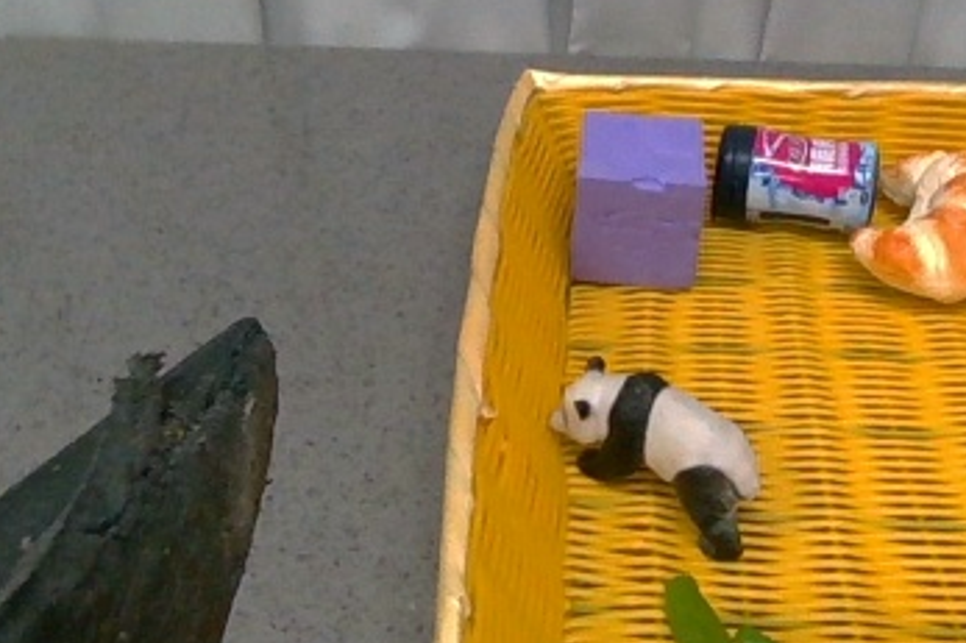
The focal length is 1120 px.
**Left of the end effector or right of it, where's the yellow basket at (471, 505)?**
Left

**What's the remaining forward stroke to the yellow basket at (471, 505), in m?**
0.161m

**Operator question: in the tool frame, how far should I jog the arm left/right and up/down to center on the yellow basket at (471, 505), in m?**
Left 0.058m, then down 0.193m

